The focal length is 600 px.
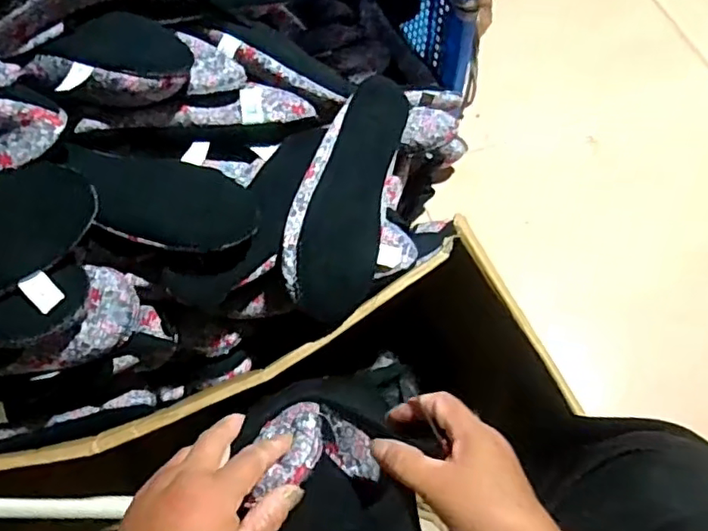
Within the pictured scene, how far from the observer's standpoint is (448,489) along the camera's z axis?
1.229ft

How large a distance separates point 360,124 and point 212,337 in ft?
0.913

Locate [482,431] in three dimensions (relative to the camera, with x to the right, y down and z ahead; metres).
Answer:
(0.085, 0.109, 0.400)

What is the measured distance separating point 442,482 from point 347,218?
0.303 meters

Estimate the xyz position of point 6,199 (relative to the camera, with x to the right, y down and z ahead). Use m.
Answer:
(-0.286, -0.055, 0.489)

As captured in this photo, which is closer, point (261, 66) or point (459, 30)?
point (261, 66)

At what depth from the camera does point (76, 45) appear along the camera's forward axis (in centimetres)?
57.6

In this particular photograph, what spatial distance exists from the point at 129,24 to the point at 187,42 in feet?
0.187

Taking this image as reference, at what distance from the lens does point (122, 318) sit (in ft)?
1.704

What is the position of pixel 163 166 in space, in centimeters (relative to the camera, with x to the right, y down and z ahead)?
(-18.2, -9.4, 57.1)

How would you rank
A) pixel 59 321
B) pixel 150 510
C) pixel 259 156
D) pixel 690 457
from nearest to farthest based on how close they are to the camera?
pixel 150 510 → pixel 690 457 → pixel 59 321 → pixel 259 156

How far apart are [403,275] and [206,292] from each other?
0.664ft

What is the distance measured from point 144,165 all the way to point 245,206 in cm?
10.7

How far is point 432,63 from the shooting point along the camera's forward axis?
1010 mm

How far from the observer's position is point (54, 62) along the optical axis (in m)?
0.560

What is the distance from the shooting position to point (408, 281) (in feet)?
2.070

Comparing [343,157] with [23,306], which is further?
[343,157]

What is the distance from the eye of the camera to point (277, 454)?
1.290 feet

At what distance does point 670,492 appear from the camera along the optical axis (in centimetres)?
41.2

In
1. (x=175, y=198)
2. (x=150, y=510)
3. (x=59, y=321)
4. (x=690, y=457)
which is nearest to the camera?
(x=150, y=510)

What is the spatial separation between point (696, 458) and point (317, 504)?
263mm

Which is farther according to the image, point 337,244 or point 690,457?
point 337,244

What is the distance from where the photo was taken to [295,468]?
1.301 ft
